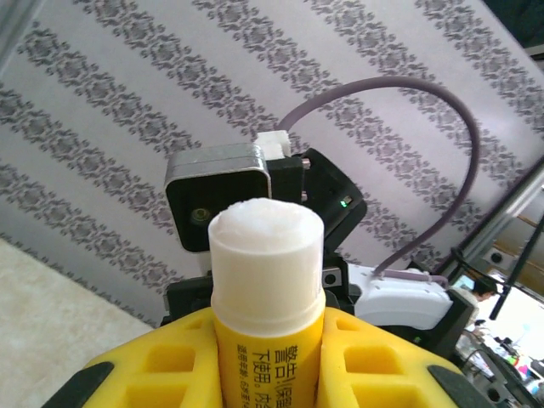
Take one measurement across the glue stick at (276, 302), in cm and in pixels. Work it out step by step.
Physical span: about 2.4 cm
Edges: (212, 303), (324, 302)
Span in the image = sqrt((324 - 212)^2 + (303 - 302)^2) = 112 px
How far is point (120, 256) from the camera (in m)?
0.73
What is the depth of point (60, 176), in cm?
68.0
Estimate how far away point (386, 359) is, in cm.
6.6
